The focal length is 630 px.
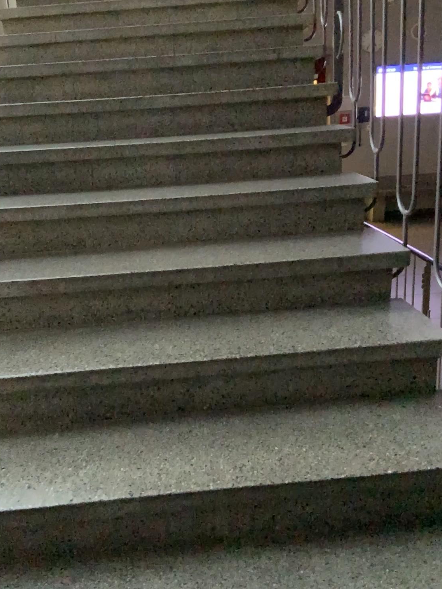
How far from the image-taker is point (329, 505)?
1.36 m

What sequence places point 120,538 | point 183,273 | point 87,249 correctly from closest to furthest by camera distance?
point 120,538 < point 183,273 < point 87,249

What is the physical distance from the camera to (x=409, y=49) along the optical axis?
5.65 feet

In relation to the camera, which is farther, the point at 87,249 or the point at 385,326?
the point at 87,249

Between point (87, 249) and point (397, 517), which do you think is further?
point (87, 249)

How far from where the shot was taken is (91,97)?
2659mm

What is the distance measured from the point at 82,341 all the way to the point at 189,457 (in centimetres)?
48

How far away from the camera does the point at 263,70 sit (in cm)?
273

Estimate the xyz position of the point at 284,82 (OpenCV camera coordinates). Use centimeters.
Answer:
(27, -89, 266)

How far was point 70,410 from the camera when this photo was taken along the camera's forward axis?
61.8 inches

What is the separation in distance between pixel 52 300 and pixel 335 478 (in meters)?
0.93

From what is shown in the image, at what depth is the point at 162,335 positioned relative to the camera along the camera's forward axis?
5.58 feet

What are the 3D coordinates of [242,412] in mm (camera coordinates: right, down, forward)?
(55, 299, 1597)

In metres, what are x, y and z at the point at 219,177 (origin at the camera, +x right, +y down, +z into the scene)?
(-0.01, -0.42, 2.28)

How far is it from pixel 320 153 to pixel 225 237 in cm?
56

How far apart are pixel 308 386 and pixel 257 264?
15.8 inches

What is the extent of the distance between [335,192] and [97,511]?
1.29 m

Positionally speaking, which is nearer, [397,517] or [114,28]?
[397,517]

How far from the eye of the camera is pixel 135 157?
2.33 m

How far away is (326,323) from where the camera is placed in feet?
5.68

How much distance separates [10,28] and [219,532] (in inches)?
112

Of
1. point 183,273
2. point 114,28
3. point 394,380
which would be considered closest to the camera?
point 394,380

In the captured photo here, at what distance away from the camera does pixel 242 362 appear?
1.56 meters
